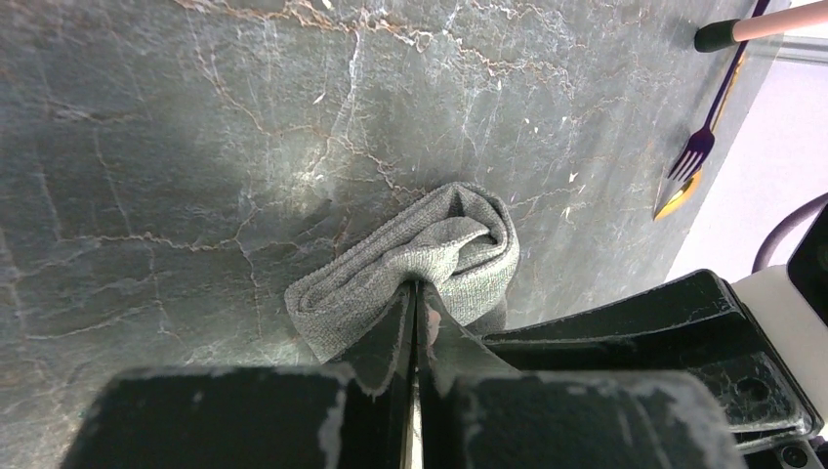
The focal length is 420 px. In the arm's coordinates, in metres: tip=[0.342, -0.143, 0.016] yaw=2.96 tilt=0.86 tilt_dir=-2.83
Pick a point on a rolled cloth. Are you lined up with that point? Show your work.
Rolled cloth: pixel (430, 249)
Where the gripper would land if it went straight down: (394, 276)
Error right in the image ≈ 0.001 m
Error up in the image ≈ 0.019 m
Image right, in the arm's axes = (cos(yaw), sin(yaw)) = (cos(2.96), sin(2.96)) = (-0.984, 0.181)
Image up, in the arm's axes = (-sin(yaw), cos(yaw)) = (-0.181, -0.984)
Move = error right × image right + error up × image up = 0.001 × (-0.984, 0.181) + 0.019 × (-0.181, -0.984) = (-0.004, -0.019) m
Goal = tip + move = (0.342, -0.143) + (-0.004, -0.019) = (0.338, -0.162) m
Length of the move = √((-0.004)² + (-0.019)²) = 0.019 m
Lined up (within 0.02 m)? 0.019 < 0.02, so yes
